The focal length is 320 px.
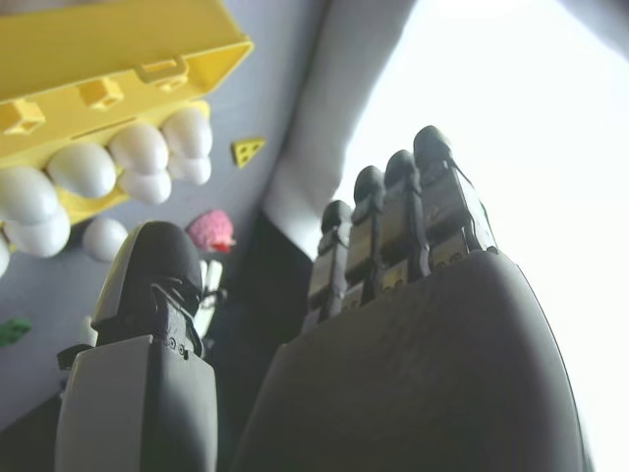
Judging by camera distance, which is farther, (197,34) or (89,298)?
(89,298)

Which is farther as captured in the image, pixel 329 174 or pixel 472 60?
pixel 329 174

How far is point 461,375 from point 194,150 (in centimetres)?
27.0

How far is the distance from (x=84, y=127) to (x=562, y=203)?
390 mm

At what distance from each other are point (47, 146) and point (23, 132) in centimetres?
4.5

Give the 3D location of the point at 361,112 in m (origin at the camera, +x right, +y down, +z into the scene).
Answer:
(0.034, -0.159, 0.383)

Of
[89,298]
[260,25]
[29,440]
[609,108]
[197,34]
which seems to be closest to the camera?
[197,34]

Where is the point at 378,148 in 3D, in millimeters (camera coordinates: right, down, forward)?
(57, -120, 398)

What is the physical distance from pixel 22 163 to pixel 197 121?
0.12m

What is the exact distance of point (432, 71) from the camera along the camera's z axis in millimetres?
299

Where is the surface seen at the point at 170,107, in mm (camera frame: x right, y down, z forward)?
(-128, -108, 250)

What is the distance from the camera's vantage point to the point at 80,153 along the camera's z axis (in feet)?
0.69

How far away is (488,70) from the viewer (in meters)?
0.27

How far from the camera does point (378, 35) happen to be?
312 millimetres

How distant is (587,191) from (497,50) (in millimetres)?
146

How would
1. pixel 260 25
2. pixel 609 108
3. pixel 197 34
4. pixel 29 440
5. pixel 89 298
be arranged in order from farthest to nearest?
pixel 29 440
pixel 89 298
pixel 260 25
pixel 609 108
pixel 197 34

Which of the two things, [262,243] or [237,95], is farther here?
[262,243]

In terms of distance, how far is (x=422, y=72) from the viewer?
307 mm

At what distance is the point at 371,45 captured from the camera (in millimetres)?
323

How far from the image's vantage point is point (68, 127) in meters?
0.19

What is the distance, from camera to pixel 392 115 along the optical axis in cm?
36.1

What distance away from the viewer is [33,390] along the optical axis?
0.52 meters

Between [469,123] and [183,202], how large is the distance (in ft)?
1.14
